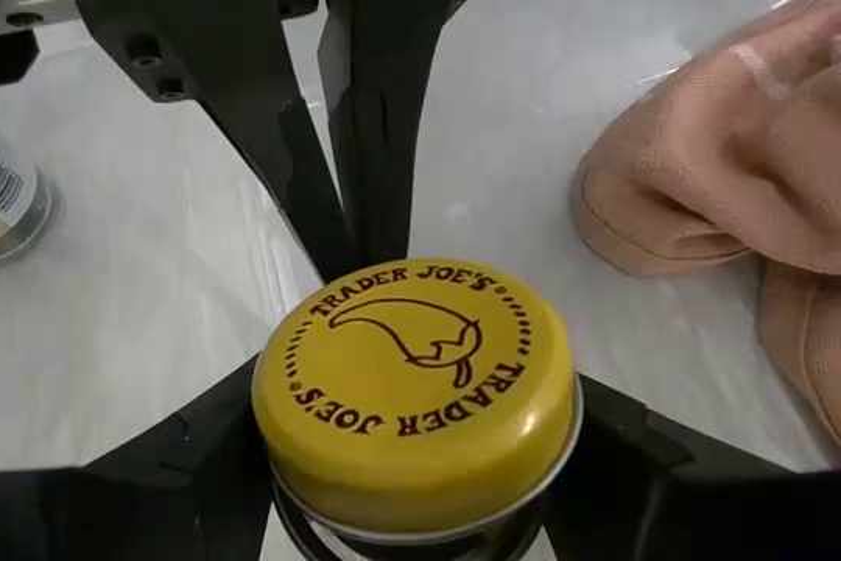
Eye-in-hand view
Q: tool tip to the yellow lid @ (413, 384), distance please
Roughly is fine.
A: 4cm.
